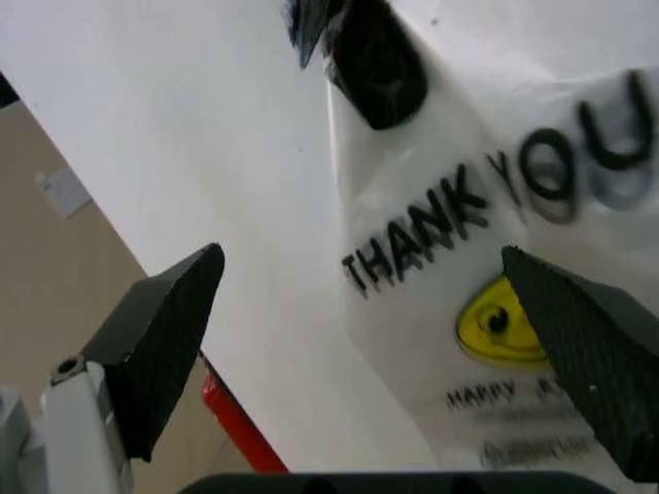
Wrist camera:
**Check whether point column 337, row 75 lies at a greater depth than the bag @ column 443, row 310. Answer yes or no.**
no

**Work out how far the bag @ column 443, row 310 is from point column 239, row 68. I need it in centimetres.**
26 cm

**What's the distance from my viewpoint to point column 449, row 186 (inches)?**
9 in

